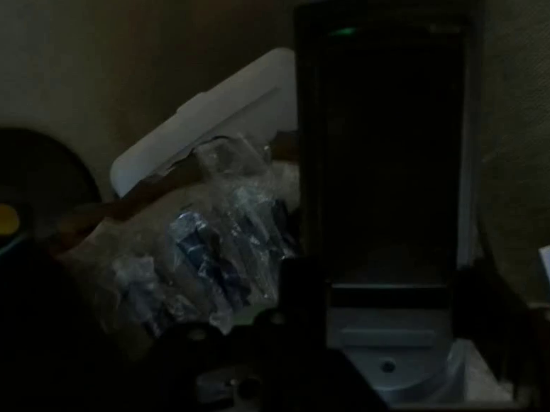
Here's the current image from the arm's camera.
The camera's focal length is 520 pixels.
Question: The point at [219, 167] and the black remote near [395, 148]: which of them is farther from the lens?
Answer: The point at [219, 167]

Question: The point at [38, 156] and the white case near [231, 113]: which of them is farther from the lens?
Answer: The point at [38, 156]

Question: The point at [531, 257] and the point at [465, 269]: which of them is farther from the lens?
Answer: The point at [531, 257]

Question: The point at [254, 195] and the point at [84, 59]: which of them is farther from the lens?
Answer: The point at [84, 59]

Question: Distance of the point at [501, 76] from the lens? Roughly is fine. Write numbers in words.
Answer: Four hundred millimetres

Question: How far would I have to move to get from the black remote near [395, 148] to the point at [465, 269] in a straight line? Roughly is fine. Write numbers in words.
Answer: Forty-two millimetres

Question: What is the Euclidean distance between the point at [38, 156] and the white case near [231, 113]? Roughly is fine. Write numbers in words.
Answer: Four hundred thirty-six millimetres

